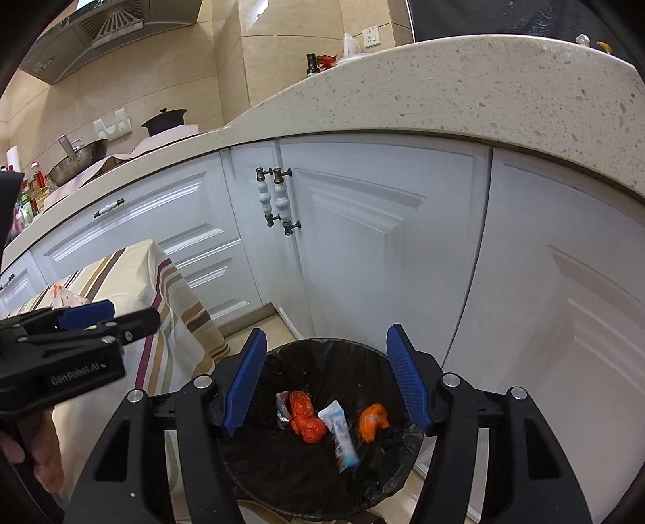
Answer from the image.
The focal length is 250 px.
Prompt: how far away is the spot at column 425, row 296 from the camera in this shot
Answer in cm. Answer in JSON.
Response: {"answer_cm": 22.7}

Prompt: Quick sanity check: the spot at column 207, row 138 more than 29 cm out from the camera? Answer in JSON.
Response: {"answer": true}

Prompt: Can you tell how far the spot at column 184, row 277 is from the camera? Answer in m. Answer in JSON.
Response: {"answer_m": 0.750}

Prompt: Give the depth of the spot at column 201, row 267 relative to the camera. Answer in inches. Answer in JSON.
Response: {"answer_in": 30.5}

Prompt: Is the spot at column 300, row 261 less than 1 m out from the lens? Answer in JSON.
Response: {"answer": true}

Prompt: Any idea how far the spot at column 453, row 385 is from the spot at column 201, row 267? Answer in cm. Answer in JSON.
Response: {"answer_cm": 84.9}

